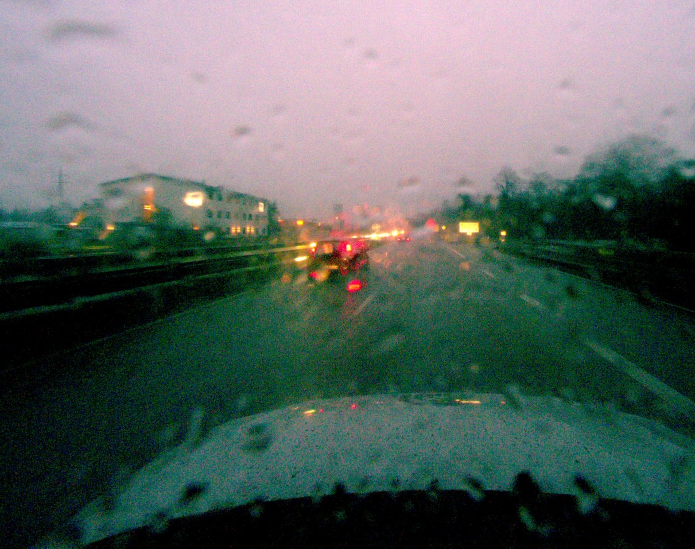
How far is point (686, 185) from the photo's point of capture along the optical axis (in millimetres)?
20386

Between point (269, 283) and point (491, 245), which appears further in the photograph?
point (491, 245)

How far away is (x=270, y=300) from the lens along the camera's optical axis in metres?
10.7

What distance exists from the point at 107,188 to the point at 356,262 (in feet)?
238

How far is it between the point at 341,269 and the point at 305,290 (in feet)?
3.93

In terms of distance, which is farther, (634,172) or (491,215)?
(491,215)

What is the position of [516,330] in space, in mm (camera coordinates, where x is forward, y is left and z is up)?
(6506, -2670, -880)

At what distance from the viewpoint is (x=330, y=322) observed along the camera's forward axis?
7.73 metres

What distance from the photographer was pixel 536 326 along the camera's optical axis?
6.58m

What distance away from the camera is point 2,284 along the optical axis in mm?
7678

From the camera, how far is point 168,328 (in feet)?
25.7

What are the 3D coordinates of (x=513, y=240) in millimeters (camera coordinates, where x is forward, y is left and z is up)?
(67038, -27432, 5376)

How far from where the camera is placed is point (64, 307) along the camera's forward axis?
29.2 ft

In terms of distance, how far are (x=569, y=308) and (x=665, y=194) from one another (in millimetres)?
19346

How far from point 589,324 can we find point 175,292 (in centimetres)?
969

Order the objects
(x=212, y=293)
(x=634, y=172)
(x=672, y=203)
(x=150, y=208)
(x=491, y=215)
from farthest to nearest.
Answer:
1. (x=150, y=208)
2. (x=491, y=215)
3. (x=634, y=172)
4. (x=672, y=203)
5. (x=212, y=293)

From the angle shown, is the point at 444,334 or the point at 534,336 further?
the point at 444,334

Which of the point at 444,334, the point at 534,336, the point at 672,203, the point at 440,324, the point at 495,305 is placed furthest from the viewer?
the point at 672,203

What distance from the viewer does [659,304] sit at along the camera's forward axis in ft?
28.5

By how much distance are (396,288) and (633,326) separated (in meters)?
6.12

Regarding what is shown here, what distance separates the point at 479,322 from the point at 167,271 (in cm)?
764

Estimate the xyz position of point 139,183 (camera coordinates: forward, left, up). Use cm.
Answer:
(7395, 3192, 1443)

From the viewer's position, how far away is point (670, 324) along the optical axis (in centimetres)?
651
